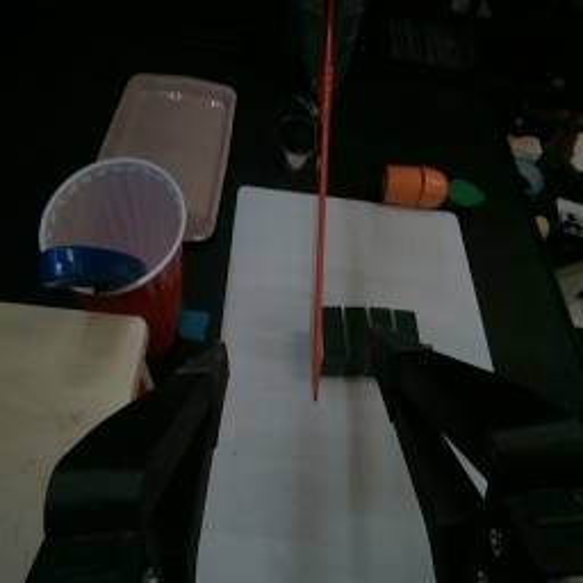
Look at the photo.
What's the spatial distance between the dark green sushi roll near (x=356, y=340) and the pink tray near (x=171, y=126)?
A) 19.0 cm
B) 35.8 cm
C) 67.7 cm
B)

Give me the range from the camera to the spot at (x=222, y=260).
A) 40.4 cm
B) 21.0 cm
A)

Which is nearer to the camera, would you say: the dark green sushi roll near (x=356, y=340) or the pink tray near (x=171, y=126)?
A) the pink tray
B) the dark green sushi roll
B)

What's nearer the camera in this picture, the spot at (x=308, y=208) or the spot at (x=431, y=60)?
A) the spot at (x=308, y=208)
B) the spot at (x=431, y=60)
A)

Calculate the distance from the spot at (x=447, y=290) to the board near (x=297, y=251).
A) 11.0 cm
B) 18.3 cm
B)

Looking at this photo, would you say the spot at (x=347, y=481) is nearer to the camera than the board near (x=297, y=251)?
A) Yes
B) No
A)

